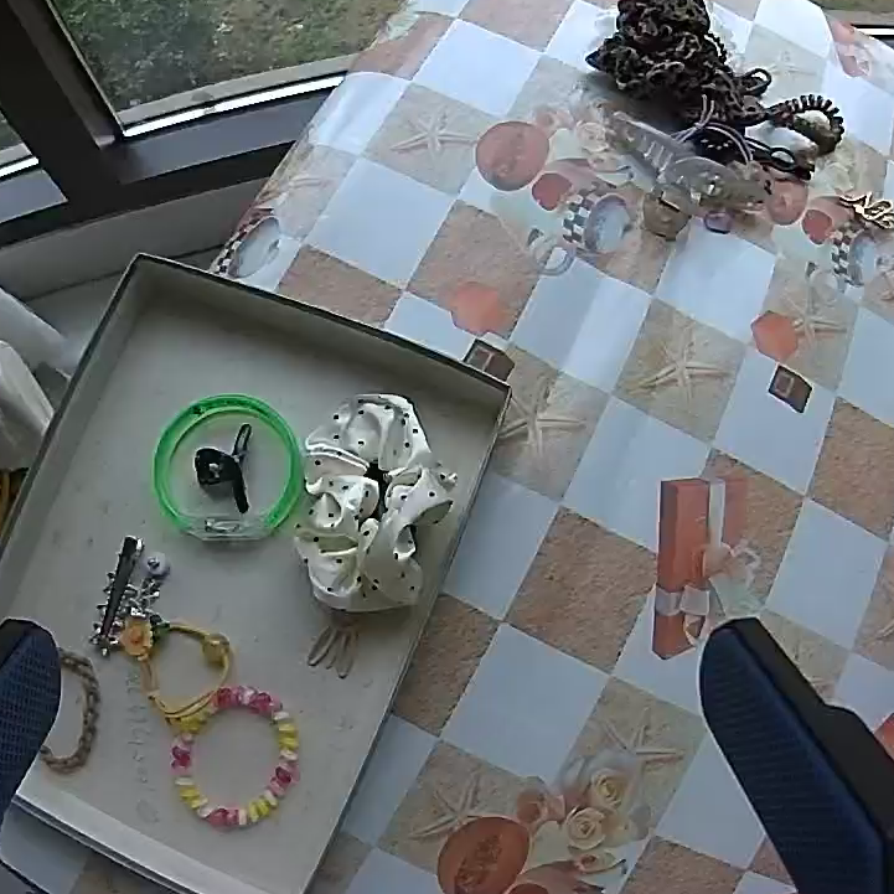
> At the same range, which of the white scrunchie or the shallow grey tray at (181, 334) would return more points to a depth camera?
the shallow grey tray
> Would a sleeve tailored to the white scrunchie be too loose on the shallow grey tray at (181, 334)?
no
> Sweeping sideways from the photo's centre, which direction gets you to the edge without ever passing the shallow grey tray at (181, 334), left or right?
right
